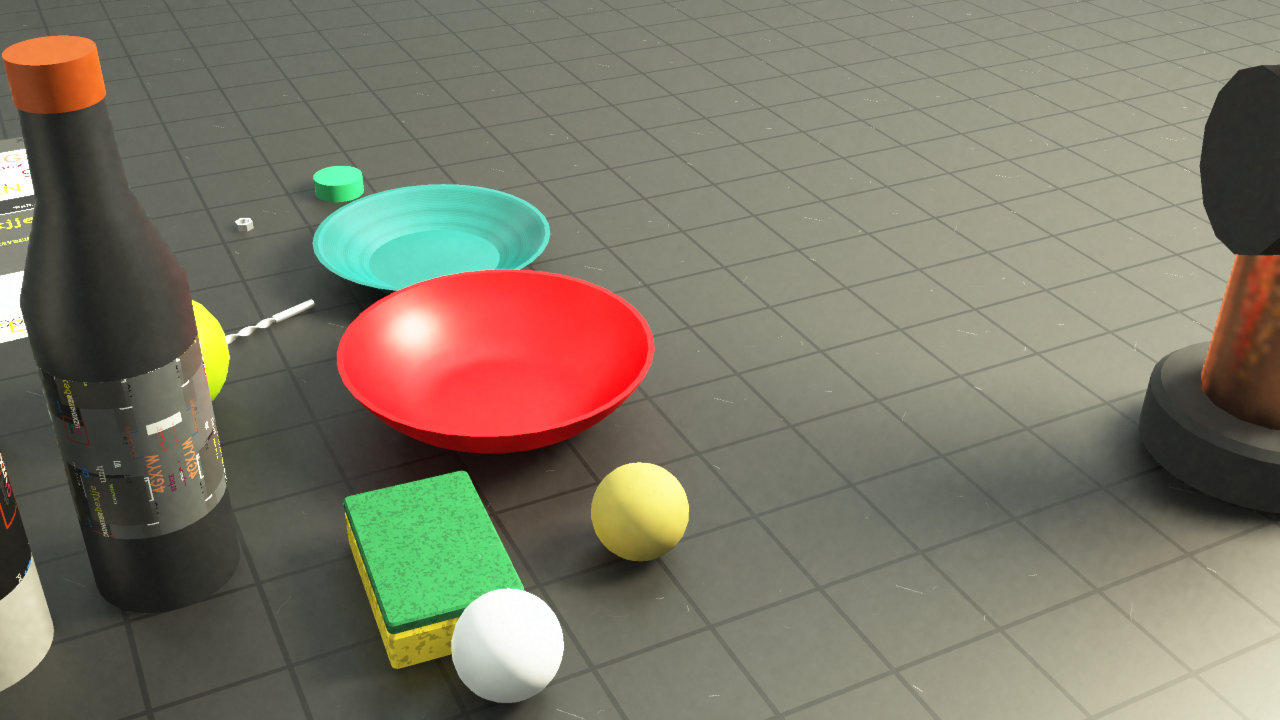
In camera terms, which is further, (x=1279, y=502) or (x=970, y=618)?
(x=1279, y=502)

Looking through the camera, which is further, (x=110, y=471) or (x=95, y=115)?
(x=110, y=471)

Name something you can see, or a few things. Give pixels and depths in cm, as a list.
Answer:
- ball (639, 511): 55.2 cm
- bottle (116, 347): 47.9 cm

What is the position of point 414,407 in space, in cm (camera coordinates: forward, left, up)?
(66.8, 11.5, -2.4)

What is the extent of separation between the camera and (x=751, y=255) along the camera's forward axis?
2.700 feet

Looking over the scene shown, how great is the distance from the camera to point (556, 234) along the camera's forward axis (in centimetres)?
84.3

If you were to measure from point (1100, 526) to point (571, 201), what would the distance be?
423mm

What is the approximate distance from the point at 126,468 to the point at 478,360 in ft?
0.765

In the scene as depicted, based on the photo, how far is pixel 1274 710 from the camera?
0.511 meters

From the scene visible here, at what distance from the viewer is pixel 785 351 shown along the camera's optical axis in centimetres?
72.8

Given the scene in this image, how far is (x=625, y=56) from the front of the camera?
3.699 ft

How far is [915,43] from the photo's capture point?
1168 millimetres

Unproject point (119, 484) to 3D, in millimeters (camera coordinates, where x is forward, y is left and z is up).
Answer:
(510, 202, -48)

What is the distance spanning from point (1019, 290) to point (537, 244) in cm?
29.2

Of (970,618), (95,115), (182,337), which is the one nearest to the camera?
(95,115)

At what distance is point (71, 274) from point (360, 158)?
484mm

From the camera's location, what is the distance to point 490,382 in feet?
2.262

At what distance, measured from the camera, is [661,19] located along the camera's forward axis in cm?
121.4
